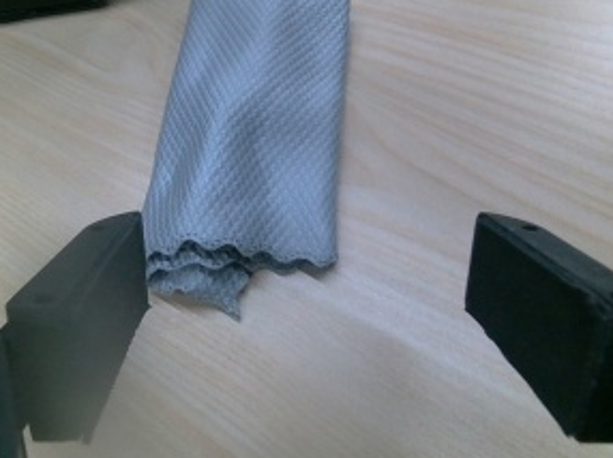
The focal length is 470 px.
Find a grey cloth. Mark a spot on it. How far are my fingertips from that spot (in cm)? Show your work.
Where the fingertips would meet: pixel (304, 238), depth ≈ 11.2 cm
Grey cloth: pixel (241, 202), depth ≈ 15.6 cm
Ahead = object depth - fingertip depth = 15.6 - 11.2 = 4.4 cm
Right of the fingertips ≈ -1.8 cm
Down from the fingertips ≈ -1.0 cm
Straight-line distance = √(ahead² + right² + down²) = √(4.4² + (-1.8)² + (-1.0)²) = 4.9 cm
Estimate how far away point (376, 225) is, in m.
0.17
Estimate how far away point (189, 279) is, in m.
0.15
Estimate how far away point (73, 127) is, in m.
0.20
